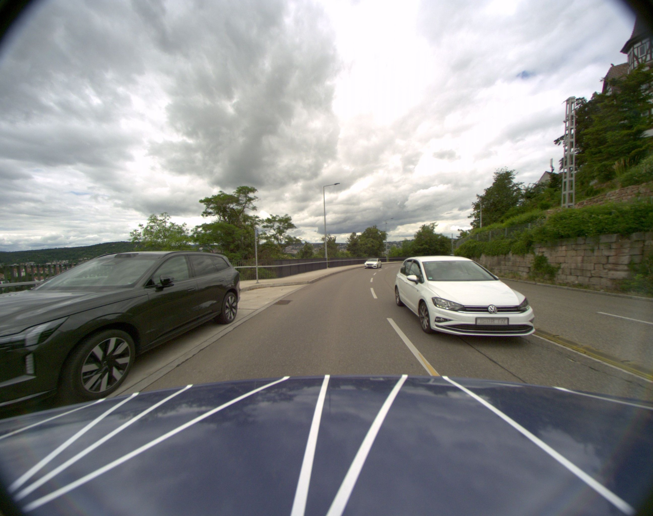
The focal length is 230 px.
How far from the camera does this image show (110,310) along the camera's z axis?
2.83 metres

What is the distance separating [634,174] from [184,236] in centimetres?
2899

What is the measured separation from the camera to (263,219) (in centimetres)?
2801

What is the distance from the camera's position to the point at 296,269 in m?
19.3

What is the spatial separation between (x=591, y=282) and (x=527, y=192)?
2323 centimetres

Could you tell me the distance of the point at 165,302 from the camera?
358cm

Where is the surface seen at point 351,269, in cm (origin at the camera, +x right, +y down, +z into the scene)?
(287, 106, 2845)

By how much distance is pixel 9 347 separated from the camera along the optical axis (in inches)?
78.3

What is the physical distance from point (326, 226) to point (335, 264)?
5.48 meters

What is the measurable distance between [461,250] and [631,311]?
20559 mm

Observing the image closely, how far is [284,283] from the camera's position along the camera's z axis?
13.7 metres

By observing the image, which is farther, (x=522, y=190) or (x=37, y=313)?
(x=522, y=190)

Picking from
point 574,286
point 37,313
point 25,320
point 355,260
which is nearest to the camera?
point 25,320

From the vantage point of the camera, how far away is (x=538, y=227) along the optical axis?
13.1 meters

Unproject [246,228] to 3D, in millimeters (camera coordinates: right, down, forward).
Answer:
(-8503, -3294, 23965)

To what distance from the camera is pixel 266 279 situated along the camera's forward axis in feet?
57.4

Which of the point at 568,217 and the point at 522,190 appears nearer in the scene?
the point at 568,217

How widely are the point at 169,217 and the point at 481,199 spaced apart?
149 feet

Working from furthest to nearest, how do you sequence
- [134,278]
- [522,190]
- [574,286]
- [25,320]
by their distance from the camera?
[522,190]
[574,286]
[134,278]
[25,320]

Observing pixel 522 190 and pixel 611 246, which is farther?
pixel 522 190

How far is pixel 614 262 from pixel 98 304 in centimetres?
1548

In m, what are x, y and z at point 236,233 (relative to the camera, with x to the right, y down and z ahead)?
(-7.81, -2.32, 19.59)

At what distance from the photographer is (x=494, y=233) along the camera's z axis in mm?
19258
